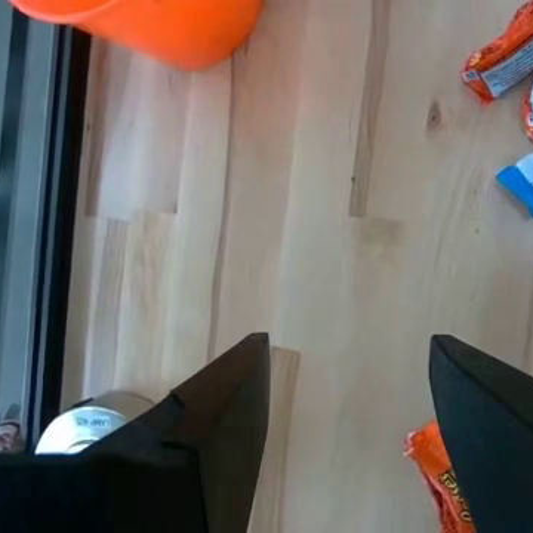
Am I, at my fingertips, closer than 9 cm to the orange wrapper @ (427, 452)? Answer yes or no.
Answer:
no
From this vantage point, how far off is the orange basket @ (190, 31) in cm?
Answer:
roughly 29.2 cm
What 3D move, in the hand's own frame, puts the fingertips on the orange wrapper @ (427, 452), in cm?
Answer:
right by 6.2 cm, down by 14.6 cm, forward by 13.8 cm
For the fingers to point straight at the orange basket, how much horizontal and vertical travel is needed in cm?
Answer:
left by 8.3 cm, up by 9.3 cm
